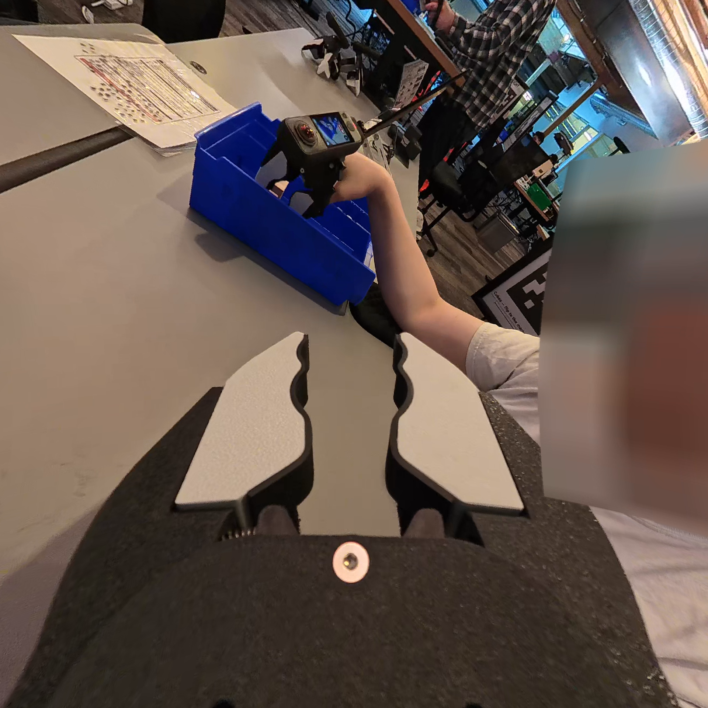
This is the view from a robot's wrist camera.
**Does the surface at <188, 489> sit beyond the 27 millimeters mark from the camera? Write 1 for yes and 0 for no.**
1

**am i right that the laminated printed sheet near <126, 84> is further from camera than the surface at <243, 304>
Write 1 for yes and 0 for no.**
1

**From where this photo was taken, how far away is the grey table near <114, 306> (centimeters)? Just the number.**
30.3

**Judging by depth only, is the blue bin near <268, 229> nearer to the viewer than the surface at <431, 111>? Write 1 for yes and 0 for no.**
1

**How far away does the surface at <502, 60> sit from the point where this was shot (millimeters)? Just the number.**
1580

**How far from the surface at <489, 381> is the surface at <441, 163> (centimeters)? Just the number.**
242.0

